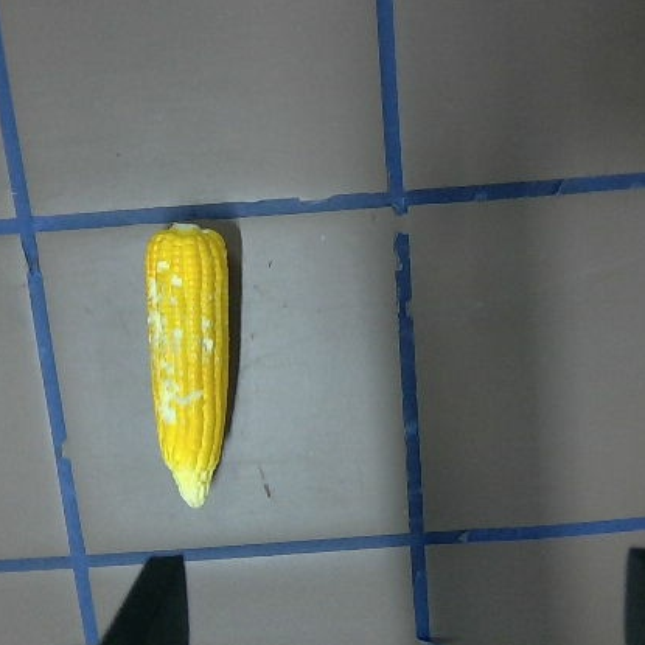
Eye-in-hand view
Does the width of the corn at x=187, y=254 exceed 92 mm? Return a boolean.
False
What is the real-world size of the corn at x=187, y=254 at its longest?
18 cm
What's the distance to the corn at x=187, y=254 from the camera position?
42 cm
